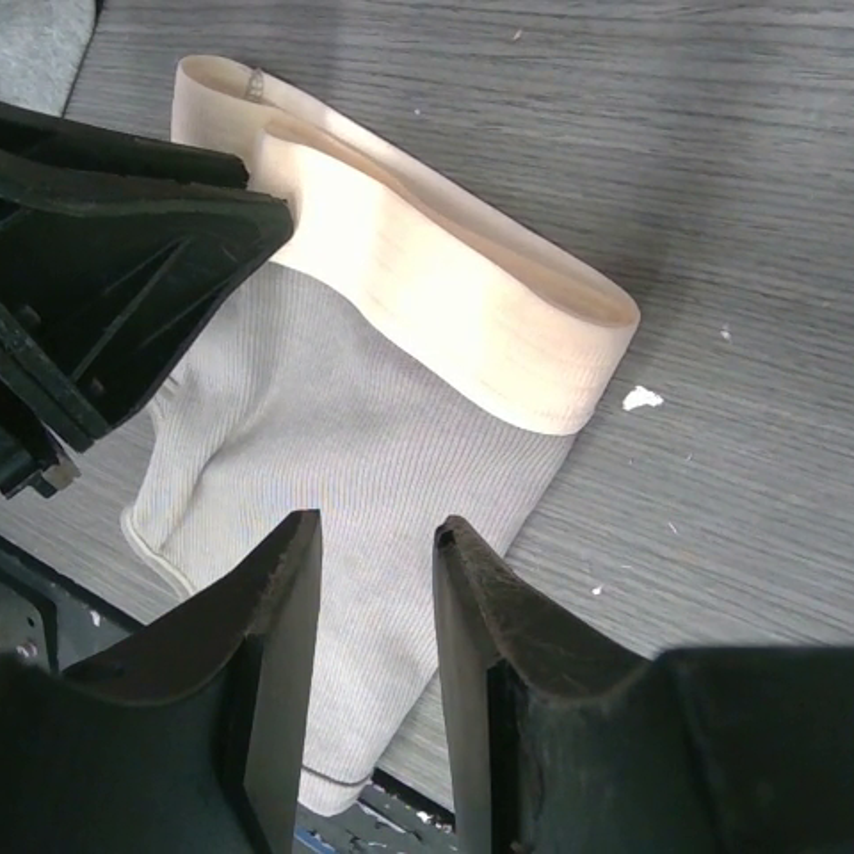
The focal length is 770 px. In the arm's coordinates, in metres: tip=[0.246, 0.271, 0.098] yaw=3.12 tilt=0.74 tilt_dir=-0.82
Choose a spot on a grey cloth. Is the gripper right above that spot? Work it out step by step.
Grey cloth: at (305, 418)
Spot straight below the gripper: (510, 429)
Offset right in the picture ≈ -0.078 m
Offset up in the picture ≈ -0.016 m
Picture right, in the arm's axes = (cos(yaw), sin(yaw)) = (cos(3.12), sin(3.12)) = (-1.000, 0.022)
Picture up, in the arm's axes = (-sin(yaw), cos(yaw)) = (-0.022, -1.000)
Move = offset right * picture right + offset up * picture up = -0.078 * (-1.000, 0.022) + (-0.016) * (-0.022, -1.000) = (0.078, 0.014) m
Target = tip + move = (0.246, 0.271) + (0.078, 0.014) = (0.324, 0.285) m
Length of the move = sqrt(0.078^2 + 0.014^2) = 0.079 m
Lined up (within 0.02 m)? 0.079 >= 0.02, so no
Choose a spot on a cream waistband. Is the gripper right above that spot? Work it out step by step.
Cream waistband: at (515, 321)
Spot straight below the gripper: (510, 429)
Offset right in the picture ≈ -0.001 m
Offset up in the picture ≈ 0.029 m
Picture right, in the arm's axes = (cos(yaw), sin(yaw)) = (cos(3.12), sin(3.12)) = (-1.000, 0.022)
Picture up, in the arm's axes = (-sin(yaw), cos(yaw)) = (-0.022, -1.000)
Move = offset right * picture right + offset up * picture up = -0.001 * (-1.000, 0.022) + 0.029 * (-0.022, -1.000) = (0.000, -0.029) m
Target = tip + move = (0.246, 0.271) + (0.000, -0.029) = (0.246, 0.242) m
Length of the move = sqrt(0.000^2 + (-0.029)^2) = 0.029 m
Lined up (within 0.02 m)? 0.029 >= 0.02, so no
